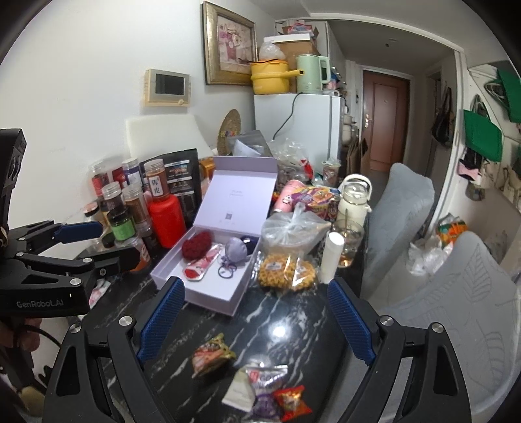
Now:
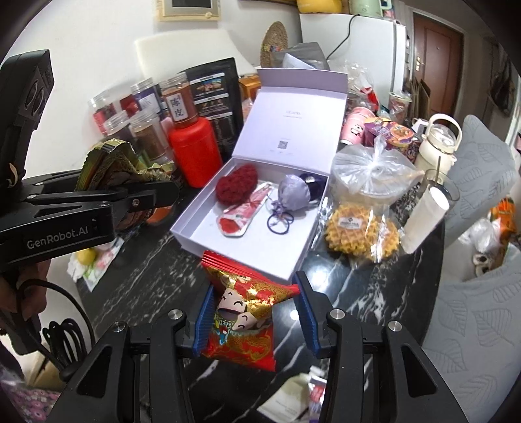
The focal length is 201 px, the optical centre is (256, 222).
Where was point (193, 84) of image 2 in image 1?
[167, 167]
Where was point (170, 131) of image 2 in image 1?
[150, 203]
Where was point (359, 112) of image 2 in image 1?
[292, 184]
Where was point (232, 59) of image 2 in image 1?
[195, 150]
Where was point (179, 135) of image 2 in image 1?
[156, 207]
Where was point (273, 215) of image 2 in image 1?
[222, 266]
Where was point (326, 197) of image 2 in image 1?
[259, 252]
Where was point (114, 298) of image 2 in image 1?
[103, 324]
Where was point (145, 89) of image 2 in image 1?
[132, 167]
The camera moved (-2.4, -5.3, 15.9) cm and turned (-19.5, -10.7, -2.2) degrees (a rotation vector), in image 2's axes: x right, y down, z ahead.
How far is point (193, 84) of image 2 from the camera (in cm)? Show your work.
In image 1: (167, 167)
Lens distortion: too large to triangulate
Depth by eye ≈ 37.4 cm
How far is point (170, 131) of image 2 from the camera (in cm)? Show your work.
In image 1: (150, 203)
Lens distortion: too large to triangulate
Depth by eye ≈ 37.9 cm
